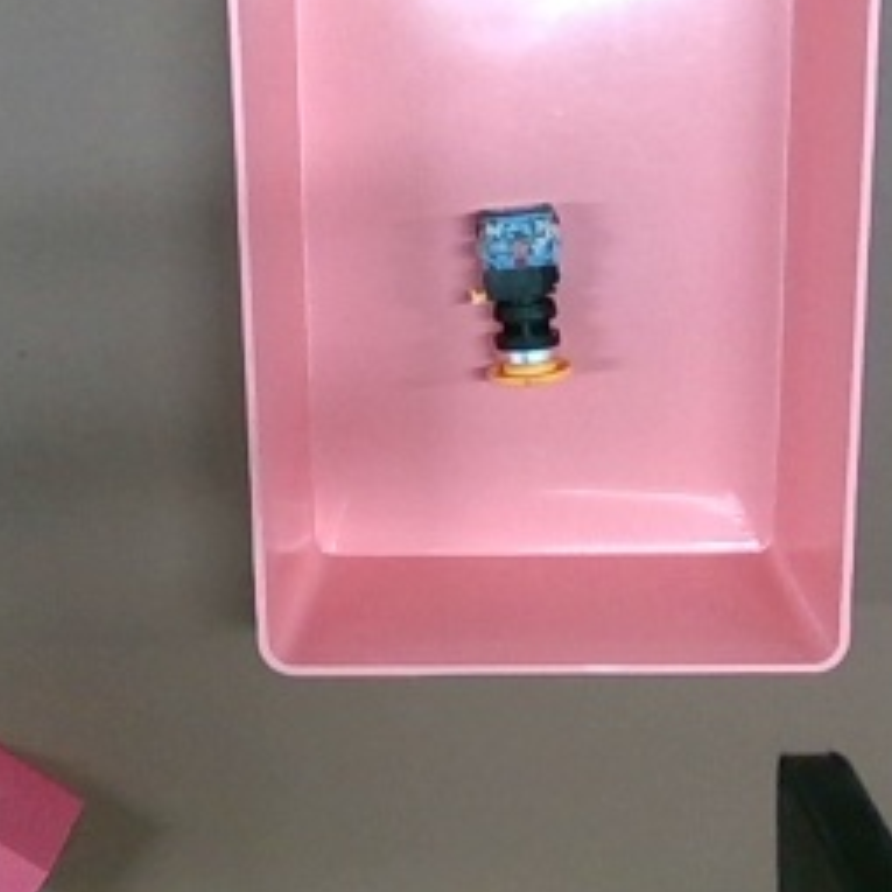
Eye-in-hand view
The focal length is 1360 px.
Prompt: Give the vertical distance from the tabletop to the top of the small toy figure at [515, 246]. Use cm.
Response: 3.5 cm.

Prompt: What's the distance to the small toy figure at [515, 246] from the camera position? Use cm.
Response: 58.4 cm.

